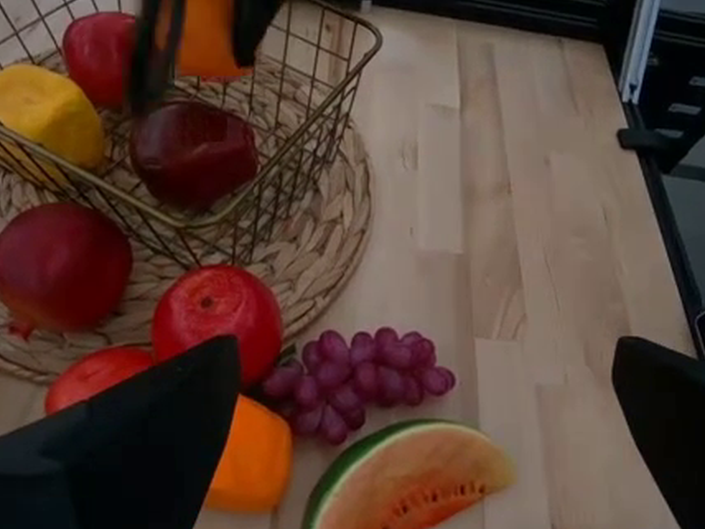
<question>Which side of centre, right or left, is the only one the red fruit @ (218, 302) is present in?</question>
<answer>left</answer>
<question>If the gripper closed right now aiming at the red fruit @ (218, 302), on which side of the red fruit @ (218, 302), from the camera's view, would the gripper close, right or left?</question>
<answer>right</answer>
